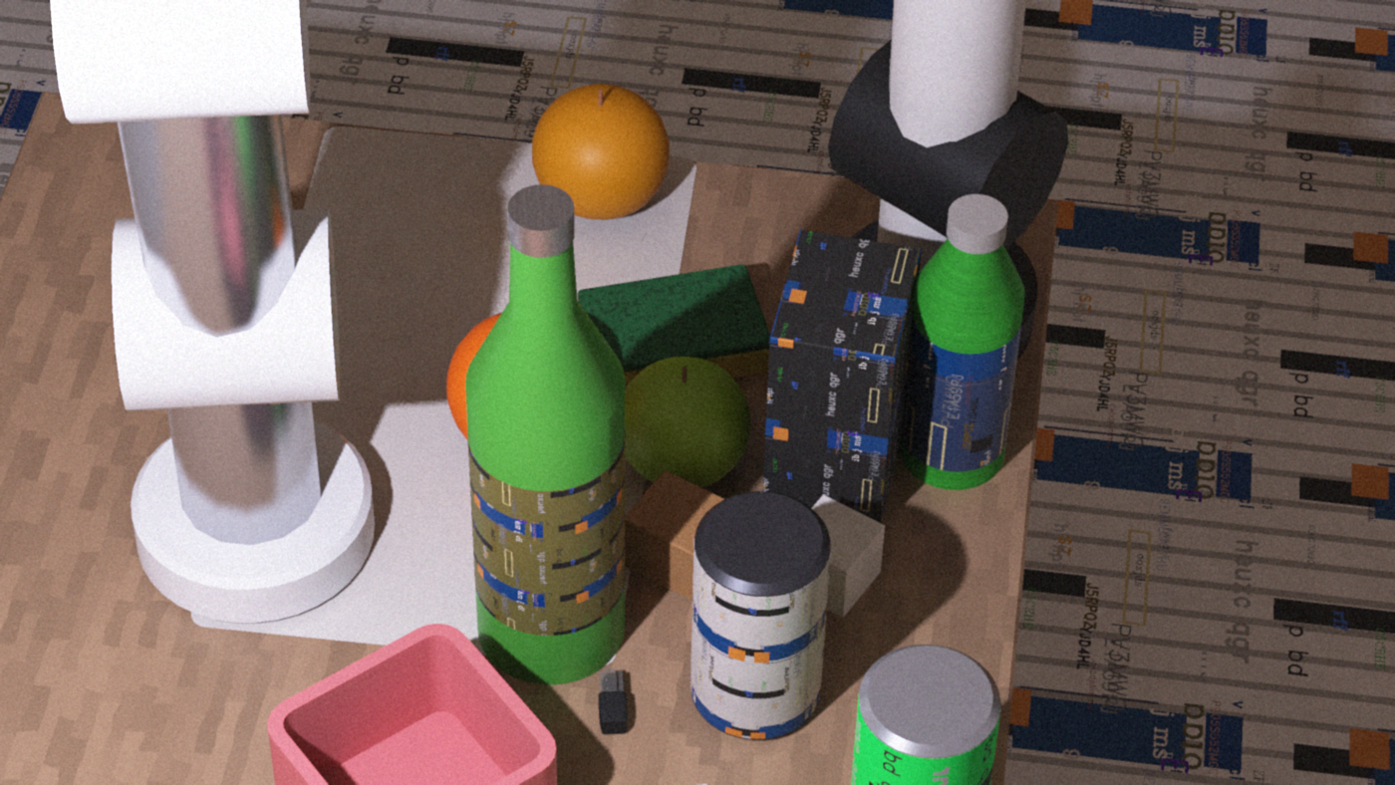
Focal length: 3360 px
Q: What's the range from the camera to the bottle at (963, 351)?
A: Estimated at 1.72 m.
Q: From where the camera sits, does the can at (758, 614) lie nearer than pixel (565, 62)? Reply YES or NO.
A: YES.
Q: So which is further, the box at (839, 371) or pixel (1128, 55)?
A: Looks like pixel (1128, 55).
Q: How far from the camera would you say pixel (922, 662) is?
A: 1.57 m from the camera.
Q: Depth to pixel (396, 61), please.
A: Depth: 3.14 m.
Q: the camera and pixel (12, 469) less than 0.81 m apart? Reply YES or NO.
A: NO.
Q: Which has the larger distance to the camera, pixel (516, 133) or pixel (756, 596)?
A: pixel (516, 133)
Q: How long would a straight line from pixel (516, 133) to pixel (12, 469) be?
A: Roughly 1.32 m in a straight line.
